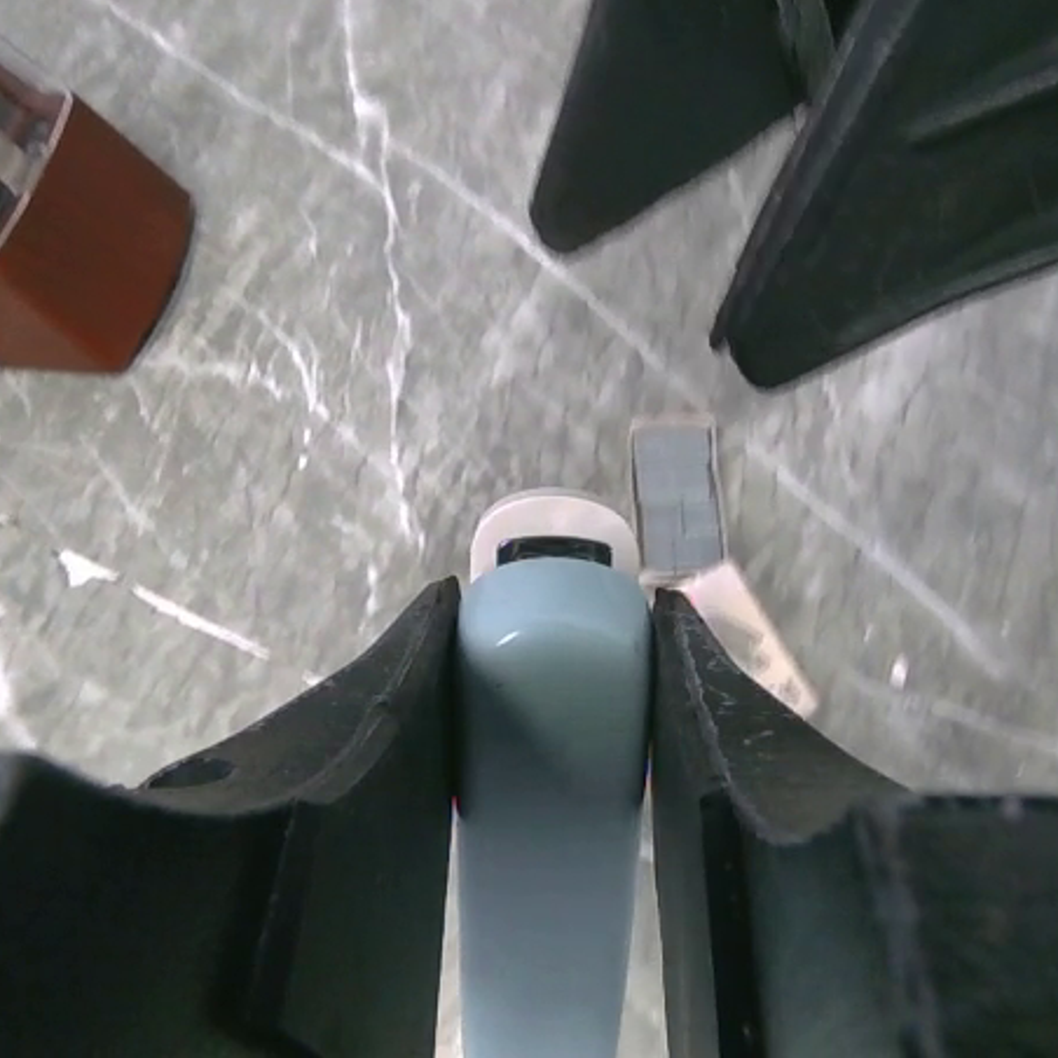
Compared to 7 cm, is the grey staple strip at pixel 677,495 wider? No.
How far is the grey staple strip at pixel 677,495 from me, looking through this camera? 31.6 cm.
